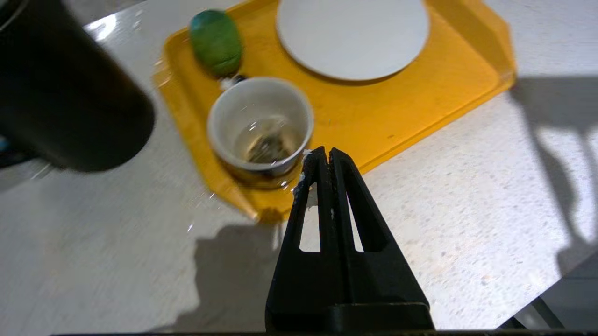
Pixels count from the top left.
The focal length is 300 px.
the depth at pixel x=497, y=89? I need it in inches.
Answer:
15.5 inches
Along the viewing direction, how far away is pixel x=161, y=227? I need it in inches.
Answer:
13.1 inches
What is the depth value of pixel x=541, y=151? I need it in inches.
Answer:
14.4 inches
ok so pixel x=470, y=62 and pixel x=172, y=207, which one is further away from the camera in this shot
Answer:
Pixel x=470, y=62
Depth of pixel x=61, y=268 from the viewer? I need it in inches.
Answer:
12.6 inches
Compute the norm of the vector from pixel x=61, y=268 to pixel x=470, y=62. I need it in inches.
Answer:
21.8 inches
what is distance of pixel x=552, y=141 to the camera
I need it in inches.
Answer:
14.6 inches
